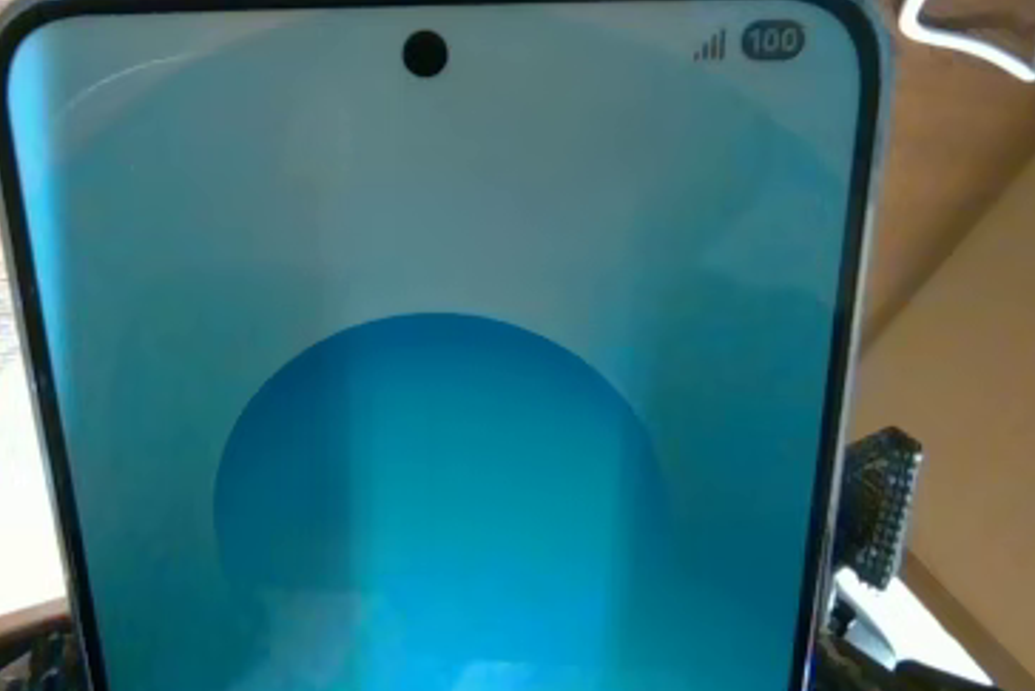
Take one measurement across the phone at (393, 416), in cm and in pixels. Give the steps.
True span ≈ 7.1 cm
Opposite edges: (41, 416), (840, 416)
Span in the image = 840 - 41 = 799 px
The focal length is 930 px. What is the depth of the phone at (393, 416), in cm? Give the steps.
Distance from the camera = focal length · true span / span in the image = 930 · 7.1 / 799 = 8.3 cm
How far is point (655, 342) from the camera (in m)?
0.080
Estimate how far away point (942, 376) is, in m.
0.829
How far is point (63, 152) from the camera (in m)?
0.075
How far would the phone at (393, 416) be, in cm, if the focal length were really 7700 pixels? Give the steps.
Distance from the camera = focal length · true span / span in the image = 7700 · 7.1 / 799 = 68.4 cm
